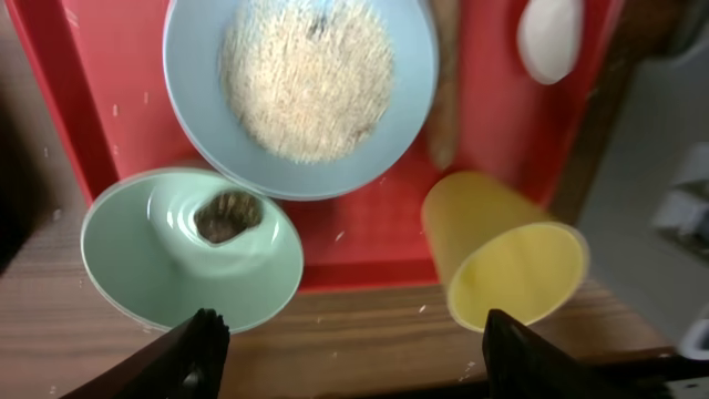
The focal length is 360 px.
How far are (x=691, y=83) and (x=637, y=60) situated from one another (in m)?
0.04

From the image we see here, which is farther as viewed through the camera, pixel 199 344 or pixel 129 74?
pixel 129 74

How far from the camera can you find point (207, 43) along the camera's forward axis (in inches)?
6.72

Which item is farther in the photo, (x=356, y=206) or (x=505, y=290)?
(x=356, y=206)

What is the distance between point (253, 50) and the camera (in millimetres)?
188

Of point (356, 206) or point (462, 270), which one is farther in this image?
point (356, 206)

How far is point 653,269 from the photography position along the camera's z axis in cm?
23.1

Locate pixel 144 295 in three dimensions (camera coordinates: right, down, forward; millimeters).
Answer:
(-133, 59, 225)

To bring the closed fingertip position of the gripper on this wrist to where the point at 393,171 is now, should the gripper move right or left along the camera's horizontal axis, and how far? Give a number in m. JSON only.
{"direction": "right", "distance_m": 0.027}

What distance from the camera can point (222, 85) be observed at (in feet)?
0.63

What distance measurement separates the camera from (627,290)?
250mm

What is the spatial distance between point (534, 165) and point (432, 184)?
0.07m

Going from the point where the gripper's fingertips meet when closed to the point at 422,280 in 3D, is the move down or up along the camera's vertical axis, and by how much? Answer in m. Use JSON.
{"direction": "down", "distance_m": 0.030}

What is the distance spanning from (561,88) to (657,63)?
0.188 feet

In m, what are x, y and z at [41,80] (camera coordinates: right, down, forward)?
(-0.158, -0.061, 0.179)

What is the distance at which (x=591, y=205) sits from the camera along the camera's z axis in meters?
0.27

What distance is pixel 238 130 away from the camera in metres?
0.20

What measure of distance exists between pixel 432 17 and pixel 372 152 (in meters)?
0.08

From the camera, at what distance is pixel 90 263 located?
194 mm

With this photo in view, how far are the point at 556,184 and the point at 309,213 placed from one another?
0.609ft

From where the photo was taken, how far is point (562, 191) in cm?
27.3

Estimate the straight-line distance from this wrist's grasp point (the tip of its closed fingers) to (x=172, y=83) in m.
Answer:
0.13

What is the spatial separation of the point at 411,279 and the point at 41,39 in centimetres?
26.9

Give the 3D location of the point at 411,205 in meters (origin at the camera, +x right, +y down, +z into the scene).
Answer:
(0.041, 0.003, 0.259)

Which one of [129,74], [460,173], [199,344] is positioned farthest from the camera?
[460,173]

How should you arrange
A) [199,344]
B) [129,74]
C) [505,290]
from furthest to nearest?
[505,290]
[129,74]
[199,344]

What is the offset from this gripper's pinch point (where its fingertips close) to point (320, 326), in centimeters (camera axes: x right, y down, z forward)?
(-2.9, 7.5, 21.6)
